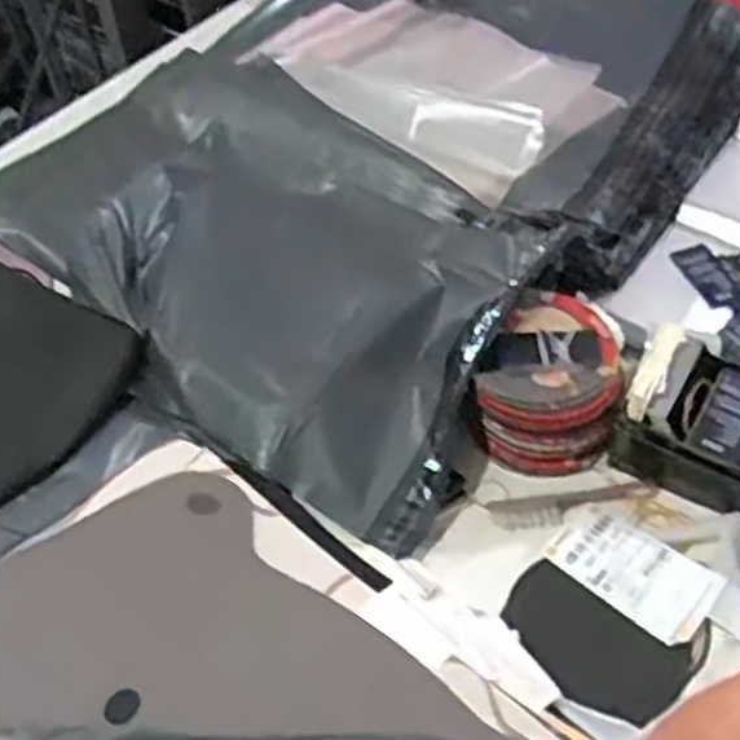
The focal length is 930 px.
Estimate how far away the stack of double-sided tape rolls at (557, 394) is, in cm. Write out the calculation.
Opposite edges: (548, 290), (548, 476)
Physical size ~ 17.6 cm
Apparent size = 476 - 290 = 186 px
Depth = focal length * physical size / apparent size = 930 * 17.6 / 186 = 88.0 cm
